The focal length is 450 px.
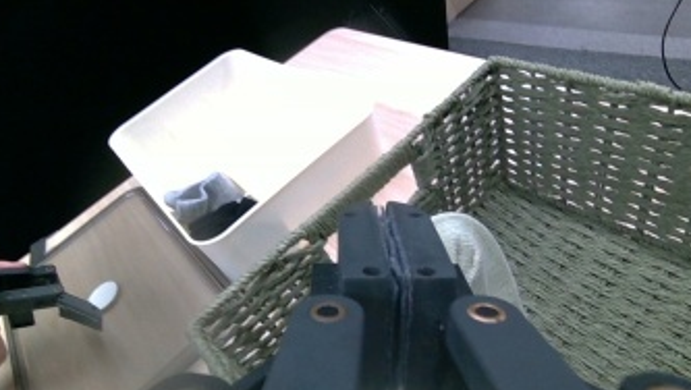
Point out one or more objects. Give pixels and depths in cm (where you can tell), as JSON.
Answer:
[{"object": "basket", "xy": [629, 137], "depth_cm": 26.7}, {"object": "sock", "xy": [480, 254]}]

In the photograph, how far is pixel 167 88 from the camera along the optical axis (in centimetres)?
133.2

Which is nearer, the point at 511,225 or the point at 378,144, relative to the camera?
the point at 511,225

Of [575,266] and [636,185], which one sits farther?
[575,266]

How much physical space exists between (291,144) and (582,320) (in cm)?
34.5

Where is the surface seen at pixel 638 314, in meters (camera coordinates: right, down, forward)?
(0.178, 0.073, 0.272)

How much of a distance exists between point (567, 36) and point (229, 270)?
159.6 centimetres

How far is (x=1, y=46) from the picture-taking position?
1044 mm

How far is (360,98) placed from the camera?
41.4cm

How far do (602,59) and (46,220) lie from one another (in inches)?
68.31

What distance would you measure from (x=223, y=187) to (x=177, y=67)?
1063mm

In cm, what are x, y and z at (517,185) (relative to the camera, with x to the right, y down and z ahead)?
(14.0, -0.7, 36.7)

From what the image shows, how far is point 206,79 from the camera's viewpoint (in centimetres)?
57.8

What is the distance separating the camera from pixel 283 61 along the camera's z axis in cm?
154.2

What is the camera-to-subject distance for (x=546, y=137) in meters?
0.315

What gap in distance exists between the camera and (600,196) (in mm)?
312

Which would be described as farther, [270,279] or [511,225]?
[511,225]

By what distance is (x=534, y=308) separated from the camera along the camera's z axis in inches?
11.62
